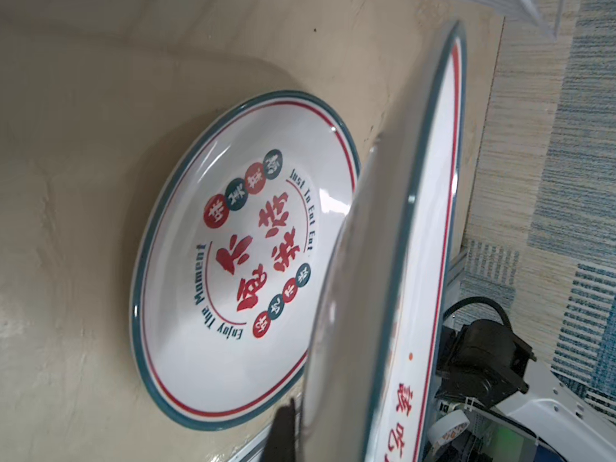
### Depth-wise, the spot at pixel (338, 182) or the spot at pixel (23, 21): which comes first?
The spot at pixel (23, 21).

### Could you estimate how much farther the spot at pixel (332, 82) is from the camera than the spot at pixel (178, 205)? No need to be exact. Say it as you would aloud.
Eleven centimetres.

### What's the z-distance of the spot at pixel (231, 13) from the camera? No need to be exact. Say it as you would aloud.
Twenty centimetres.

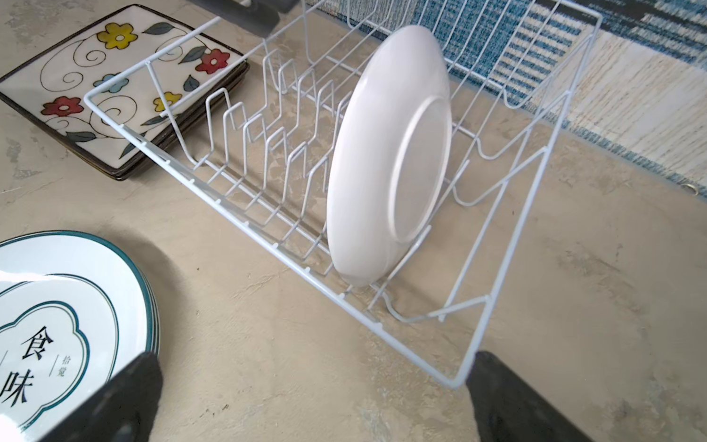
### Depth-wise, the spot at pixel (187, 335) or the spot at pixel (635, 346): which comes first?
The spot at pixel (187, 335).

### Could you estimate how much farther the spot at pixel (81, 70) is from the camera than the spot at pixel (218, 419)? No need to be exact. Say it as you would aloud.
Nine centimetres.

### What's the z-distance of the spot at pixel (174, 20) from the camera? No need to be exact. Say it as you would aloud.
Forty centimetres.

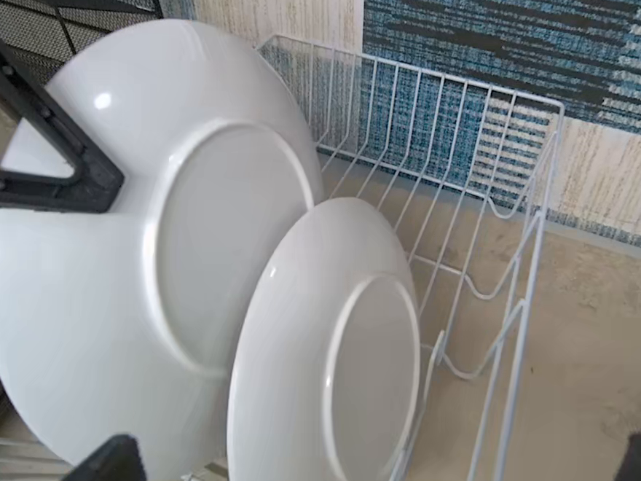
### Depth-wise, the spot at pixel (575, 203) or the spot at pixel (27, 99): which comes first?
The spot at pixel (27, 99).

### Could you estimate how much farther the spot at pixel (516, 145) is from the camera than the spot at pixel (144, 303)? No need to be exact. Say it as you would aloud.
Thirty-one centimetres.

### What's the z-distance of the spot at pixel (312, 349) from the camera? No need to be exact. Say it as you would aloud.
Twenty-three centimetres.

